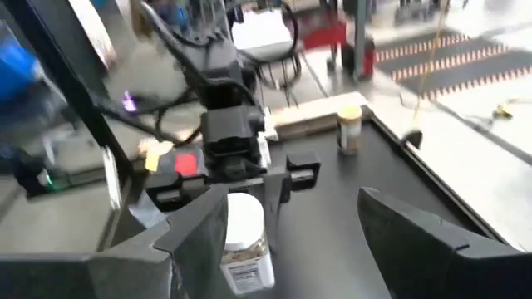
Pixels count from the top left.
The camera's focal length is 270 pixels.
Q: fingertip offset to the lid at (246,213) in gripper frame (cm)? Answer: It needs 2.8 centimeters to the left, 6.3 centimeters down and 8.1 centimeters forward.
